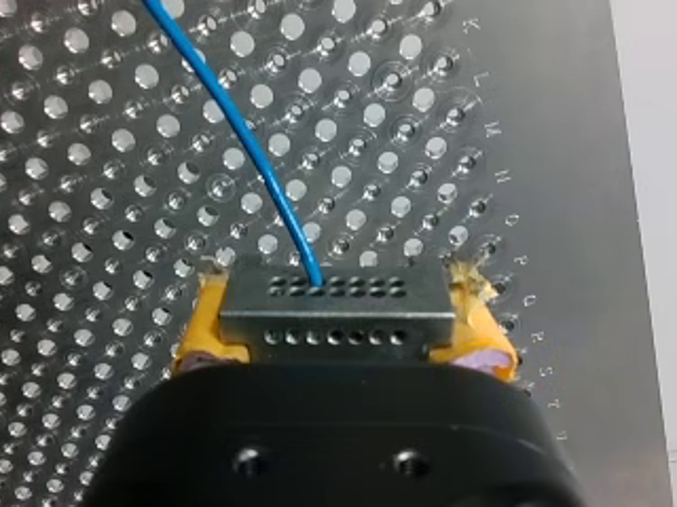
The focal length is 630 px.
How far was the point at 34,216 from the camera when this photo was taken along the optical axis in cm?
27.5

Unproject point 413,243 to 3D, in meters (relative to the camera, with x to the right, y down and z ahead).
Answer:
(0.033, -0.004, 0.275)

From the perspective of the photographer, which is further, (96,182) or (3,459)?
(3,459)

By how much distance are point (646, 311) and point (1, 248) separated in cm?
28.9

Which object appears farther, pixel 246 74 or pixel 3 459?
pixel 3 459

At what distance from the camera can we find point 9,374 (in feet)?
1.031

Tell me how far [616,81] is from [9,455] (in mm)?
341

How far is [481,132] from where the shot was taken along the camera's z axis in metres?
0.253

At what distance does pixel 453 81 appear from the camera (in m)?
0.246

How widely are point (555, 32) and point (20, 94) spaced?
0.209 meters

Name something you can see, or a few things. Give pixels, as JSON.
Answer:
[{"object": "grey connector", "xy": [333, 309]}, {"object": "blue cable", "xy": [238, 127]}]

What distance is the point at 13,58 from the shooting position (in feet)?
0.812

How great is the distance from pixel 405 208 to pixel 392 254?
0.023 m

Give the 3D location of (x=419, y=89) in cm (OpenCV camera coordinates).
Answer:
(3.2, -6.4, 24.7)

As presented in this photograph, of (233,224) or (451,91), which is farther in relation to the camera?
(233,224)

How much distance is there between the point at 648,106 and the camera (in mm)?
423

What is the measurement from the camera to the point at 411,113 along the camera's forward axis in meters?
0.251

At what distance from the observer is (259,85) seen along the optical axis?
0.813 feet
